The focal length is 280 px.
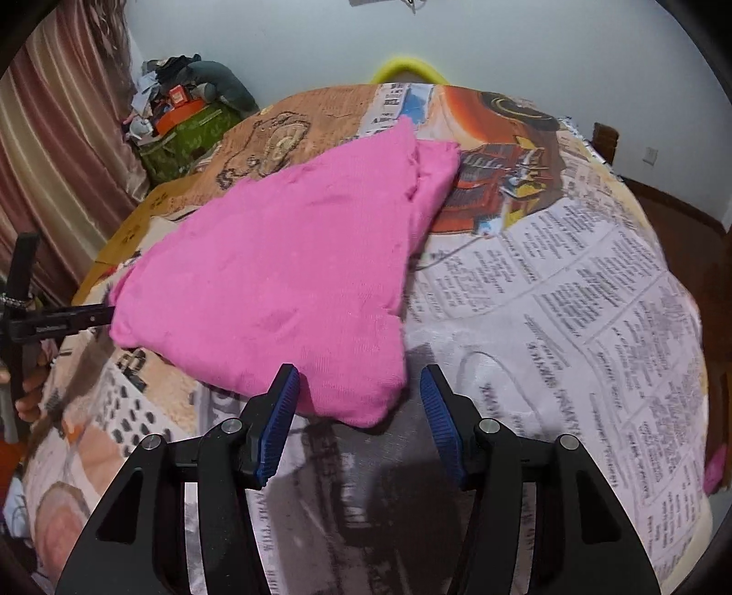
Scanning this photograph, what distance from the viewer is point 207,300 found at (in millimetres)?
164

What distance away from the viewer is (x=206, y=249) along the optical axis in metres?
0.196

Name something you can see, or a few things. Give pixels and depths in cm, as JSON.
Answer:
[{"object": "printed sheet", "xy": [571, 321], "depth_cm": 10.8}]

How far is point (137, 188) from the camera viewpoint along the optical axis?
49.21 inches

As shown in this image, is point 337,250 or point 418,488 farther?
point 337,250

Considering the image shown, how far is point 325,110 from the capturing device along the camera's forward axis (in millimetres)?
476

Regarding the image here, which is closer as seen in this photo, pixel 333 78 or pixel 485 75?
pixel 485 75

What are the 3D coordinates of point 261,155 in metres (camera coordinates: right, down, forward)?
(-0.192, -0.298, 0.490)

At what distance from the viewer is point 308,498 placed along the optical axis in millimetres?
112

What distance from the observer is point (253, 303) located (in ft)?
0.499

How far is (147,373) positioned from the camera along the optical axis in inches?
6.46

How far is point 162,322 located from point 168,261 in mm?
71

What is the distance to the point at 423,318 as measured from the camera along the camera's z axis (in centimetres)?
13.8

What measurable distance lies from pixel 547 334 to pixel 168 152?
1.730 meters

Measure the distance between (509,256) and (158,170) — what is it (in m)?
1.885

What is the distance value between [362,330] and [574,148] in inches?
16.13

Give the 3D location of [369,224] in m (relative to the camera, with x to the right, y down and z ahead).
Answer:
(0.007, -0.048, 0.166)

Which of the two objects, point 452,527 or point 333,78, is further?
point 333,78
